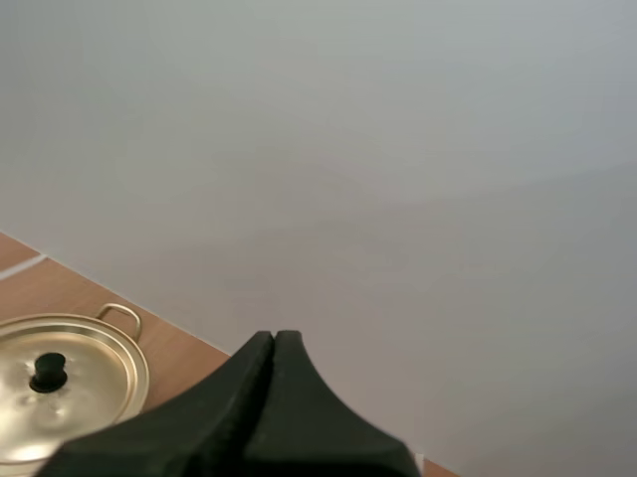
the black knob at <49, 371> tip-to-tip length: 34 mm
